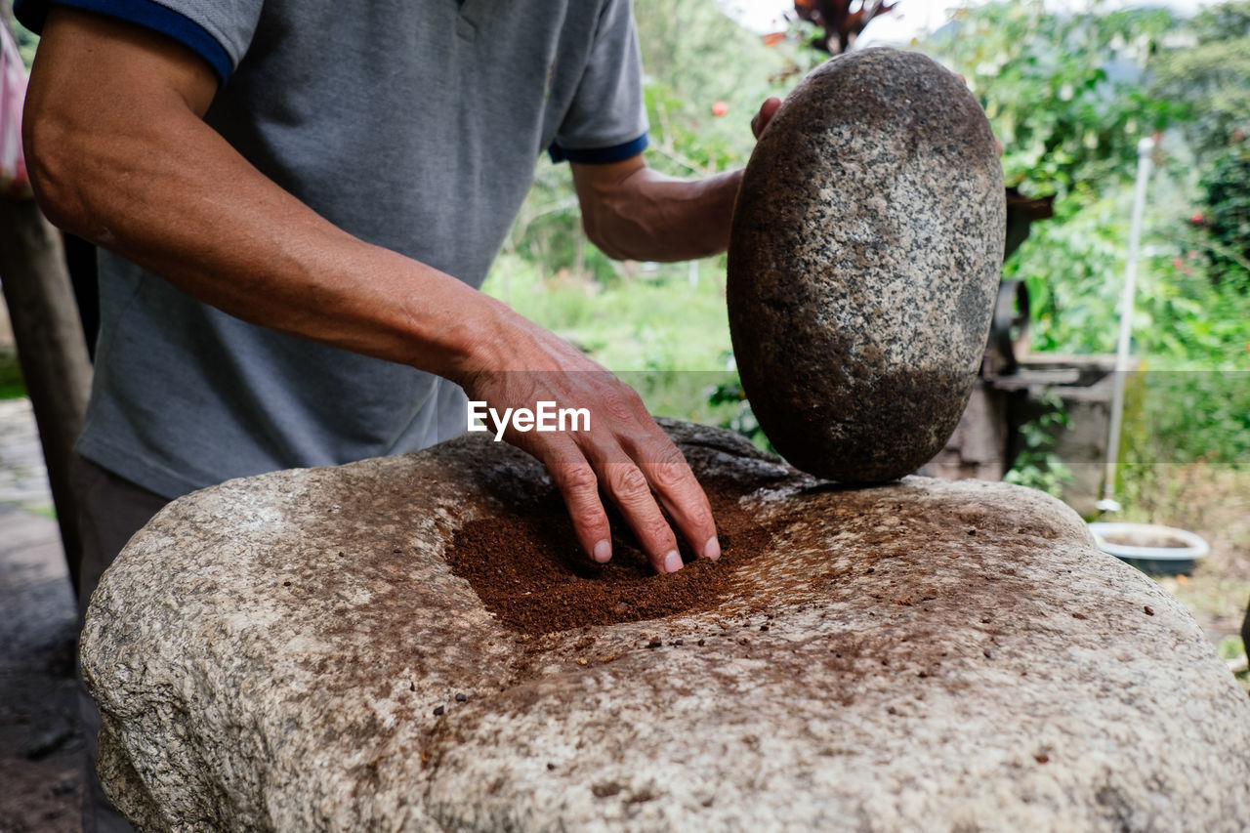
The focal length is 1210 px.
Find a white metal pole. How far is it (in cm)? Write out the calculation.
Position in the image: (1124, 324)
Opposite edges: (1105, 508), (1146, 141)
Size in pixels = sqrt((1146 - 1105)**2 + (508 - 141)**2) = 369 px
True size ~ 115.0 cm
Depth = focal length * true size / size in pixels = 1210 * 115.0 / 369 = 377.1 cm
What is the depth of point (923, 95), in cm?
146.7
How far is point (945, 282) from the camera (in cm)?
145.8
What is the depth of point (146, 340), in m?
1.663
